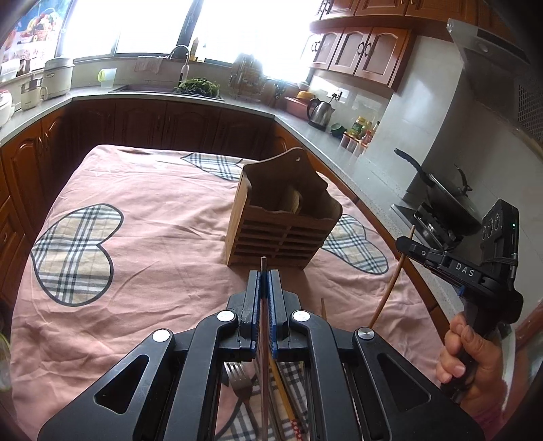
Operator: I need to know which is nearer the camera, the slatted wooden utensil holder at column 282, row 221 or the kettle at column 321, row 114.
Robot: slatted wooden utensil holder
Operator: Depth to the fork at column 239, row 382, please. Measure in millimetres. Leave out the unit.
Robot: 191
Operator: Taking the pink cloth at column 153, row 265 as the reference, how far behind it is the spot at pixel column 256, row 121 in depth (millimetres)? Leave out the unit.
Robot: 1025
Operator: In this image, which is closer: the spot at pixel column 420, row 155 or the yellow chopstick at column 282, row 390?
Robot: yellow chopstick at column 282, row 390
Operator: What is the depth value of the spot at pixel column 179, row 54 (millimetres)? Leave out the unit.
Robot: 1191
Operator: What's the distance from my viewpoint to the spot at pixel column 334, row 280 (millimetres)? Leave out the unit.
Robot: 370
Operator: Please identify which of the spot at pixel column 134, row 254 and the spot at pixel column 218, row 134 is nearest the camera.
Robot: spot at pixel column 134, row 254
